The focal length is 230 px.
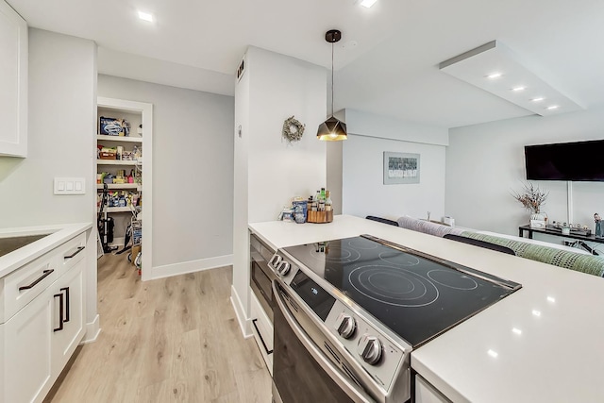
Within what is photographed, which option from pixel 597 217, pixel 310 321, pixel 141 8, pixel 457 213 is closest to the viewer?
pixel 310 321

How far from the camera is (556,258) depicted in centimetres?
150

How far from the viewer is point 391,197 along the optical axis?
4.61 meters

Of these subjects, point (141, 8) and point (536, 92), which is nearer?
point (141, 8)

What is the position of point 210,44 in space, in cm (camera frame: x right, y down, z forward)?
(-73, -125, 185)

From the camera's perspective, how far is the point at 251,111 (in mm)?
1840

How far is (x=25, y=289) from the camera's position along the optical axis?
1.05 meters

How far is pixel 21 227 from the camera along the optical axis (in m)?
1.59

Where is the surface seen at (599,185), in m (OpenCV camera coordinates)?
(4.63, -0.25, 3.62)

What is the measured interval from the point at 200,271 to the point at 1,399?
7.26 ft

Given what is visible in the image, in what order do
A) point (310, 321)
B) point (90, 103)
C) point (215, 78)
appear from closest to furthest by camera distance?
point (310, 321) → point (90, 103) → point (215, 78)

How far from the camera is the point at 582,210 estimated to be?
3.77 metres

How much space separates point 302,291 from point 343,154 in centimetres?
336

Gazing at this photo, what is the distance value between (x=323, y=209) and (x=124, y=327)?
1939mm

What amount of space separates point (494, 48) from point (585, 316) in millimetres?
2257

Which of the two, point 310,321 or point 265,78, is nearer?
point 310,321

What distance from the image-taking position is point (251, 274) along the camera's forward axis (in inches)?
70.4

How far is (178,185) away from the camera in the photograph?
300 cm

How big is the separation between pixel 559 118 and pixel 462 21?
3846mm

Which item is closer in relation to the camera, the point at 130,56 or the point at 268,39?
the point at 268,39

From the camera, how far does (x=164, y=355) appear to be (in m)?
1.67

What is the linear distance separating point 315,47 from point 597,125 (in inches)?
190

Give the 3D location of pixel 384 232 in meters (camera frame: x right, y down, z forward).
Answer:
(0.59, 0.22, 1.66)
